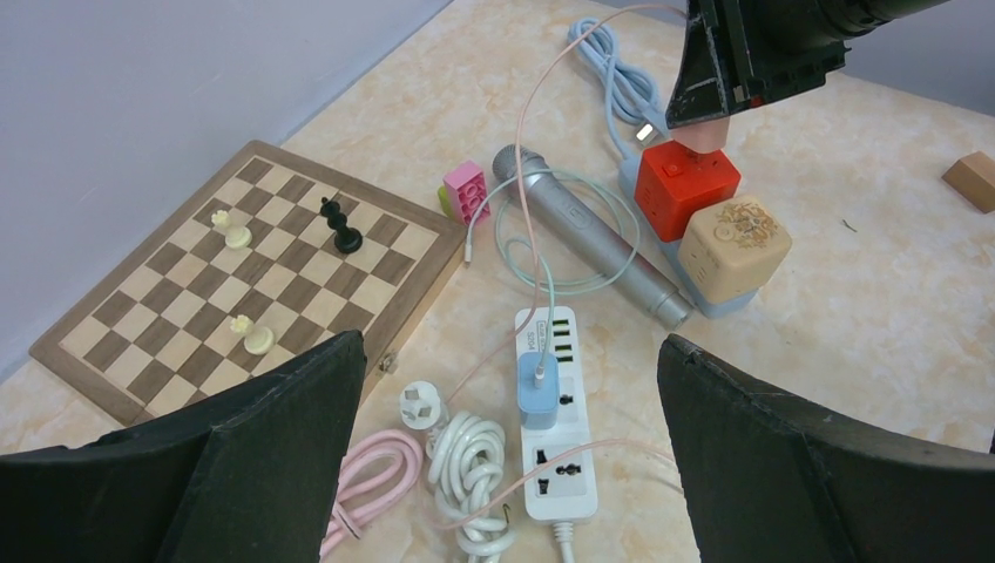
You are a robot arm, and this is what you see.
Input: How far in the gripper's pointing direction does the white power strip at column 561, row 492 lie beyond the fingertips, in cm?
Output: 3.0 centimetres
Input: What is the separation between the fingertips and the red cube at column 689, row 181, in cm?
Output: 30.9 centimetres
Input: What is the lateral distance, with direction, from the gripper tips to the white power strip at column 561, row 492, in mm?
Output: 37 millimetres right
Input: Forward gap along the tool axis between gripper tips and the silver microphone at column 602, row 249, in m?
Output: 0.223 metres
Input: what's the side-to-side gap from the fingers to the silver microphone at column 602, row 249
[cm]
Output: 8.3 centimetres right
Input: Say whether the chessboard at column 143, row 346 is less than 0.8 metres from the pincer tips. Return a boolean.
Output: True
